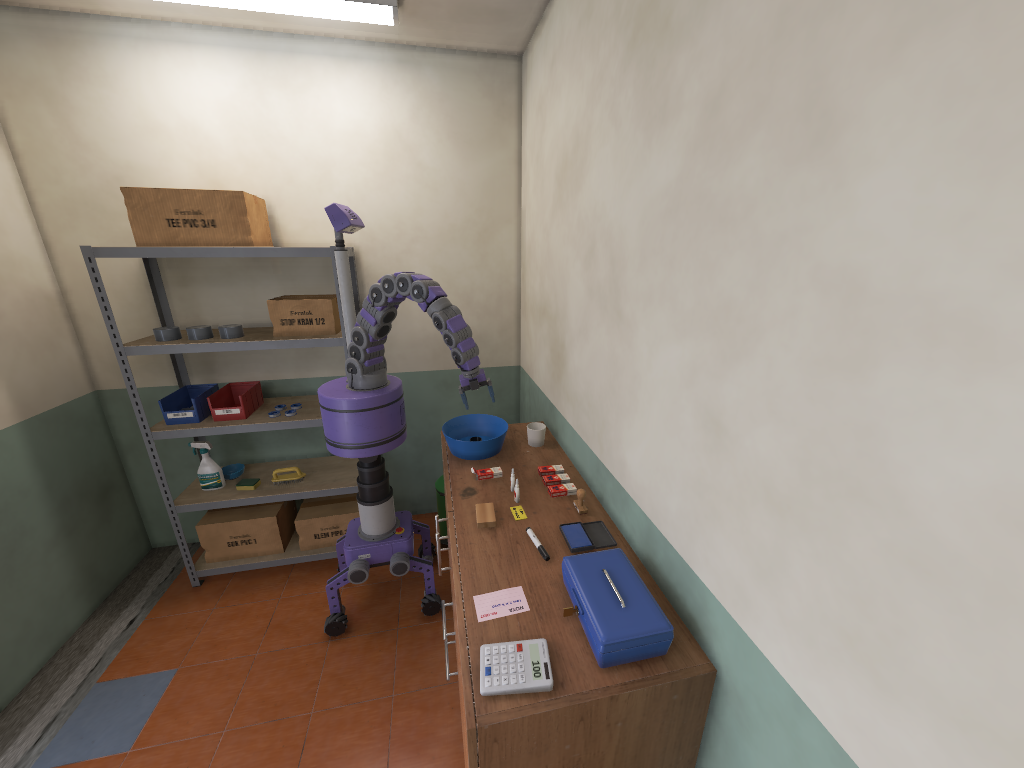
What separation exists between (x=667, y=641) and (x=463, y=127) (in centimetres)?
226.3

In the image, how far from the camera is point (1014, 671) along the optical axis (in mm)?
385

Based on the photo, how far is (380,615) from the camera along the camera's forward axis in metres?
1.911

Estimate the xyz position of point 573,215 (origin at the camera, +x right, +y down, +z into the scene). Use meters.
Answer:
(0.224, -0.615, 1.434)

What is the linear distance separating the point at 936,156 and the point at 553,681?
99.4 cm

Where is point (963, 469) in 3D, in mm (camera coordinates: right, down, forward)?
(474, 90, 413)

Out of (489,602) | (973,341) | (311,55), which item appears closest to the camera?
(973,341)

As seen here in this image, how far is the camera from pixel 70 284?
6.141ft

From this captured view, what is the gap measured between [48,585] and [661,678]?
8.288ft

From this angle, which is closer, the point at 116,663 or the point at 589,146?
the point at 589,146

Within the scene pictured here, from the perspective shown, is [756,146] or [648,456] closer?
[756,146]

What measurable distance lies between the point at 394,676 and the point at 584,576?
1.219 m

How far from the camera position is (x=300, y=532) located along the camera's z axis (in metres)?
2.149

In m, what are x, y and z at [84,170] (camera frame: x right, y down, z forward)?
(-1.907, -0.953, 1.754)

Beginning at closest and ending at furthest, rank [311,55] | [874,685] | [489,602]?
1. [874,685]
2. [489,602]
3. [311,55]

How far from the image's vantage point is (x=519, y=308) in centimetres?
235.3

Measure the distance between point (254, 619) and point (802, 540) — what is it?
230.0 cm

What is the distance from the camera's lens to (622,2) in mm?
1010

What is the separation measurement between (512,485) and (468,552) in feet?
1.080

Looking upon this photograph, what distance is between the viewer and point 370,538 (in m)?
1.837

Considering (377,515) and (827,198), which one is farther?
(377,515)

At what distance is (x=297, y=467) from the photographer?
2115 mm

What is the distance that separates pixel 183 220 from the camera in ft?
5.264
